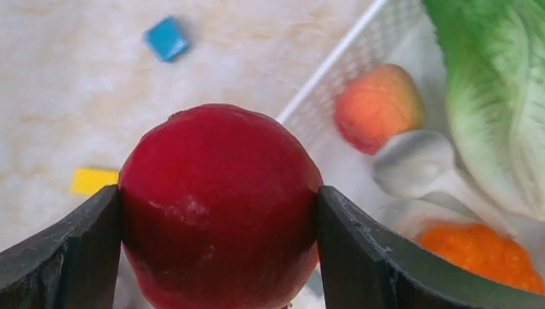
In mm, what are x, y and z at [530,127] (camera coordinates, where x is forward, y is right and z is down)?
(273, 148, -16)

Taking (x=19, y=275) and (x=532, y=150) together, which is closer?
(x=19, y=275)

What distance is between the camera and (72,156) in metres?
0.447

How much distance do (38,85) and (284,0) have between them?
0.924 ft

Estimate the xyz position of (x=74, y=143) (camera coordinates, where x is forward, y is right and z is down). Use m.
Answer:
(0.449, -0.203, -0.011)

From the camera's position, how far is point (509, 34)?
26.9 cm

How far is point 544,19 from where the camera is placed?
0.269 metres

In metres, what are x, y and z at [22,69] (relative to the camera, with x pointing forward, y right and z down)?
(0.485, -0.282, -0.096)

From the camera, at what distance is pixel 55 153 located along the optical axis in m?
0.452

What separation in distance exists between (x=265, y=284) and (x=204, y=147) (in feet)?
0.144

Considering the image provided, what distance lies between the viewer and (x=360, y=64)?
0.346 meters

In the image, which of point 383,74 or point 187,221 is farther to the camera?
point 383,74

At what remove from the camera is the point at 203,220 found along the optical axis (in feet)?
0.415

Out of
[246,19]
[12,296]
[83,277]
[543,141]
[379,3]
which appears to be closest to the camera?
[12,296]

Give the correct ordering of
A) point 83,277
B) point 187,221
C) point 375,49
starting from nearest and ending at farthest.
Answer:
point 83,277 < point 187,221 < point 375,49

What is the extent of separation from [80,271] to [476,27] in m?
0.268

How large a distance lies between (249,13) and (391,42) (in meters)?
0.139

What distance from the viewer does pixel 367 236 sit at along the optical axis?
0.103m

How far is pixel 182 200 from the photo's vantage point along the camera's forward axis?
128 mm

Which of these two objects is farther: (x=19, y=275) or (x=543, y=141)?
(x=543, y=141)

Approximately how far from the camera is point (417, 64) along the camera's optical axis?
381 mm

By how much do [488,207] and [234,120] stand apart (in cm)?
24.7

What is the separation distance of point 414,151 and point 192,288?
0.739 ft
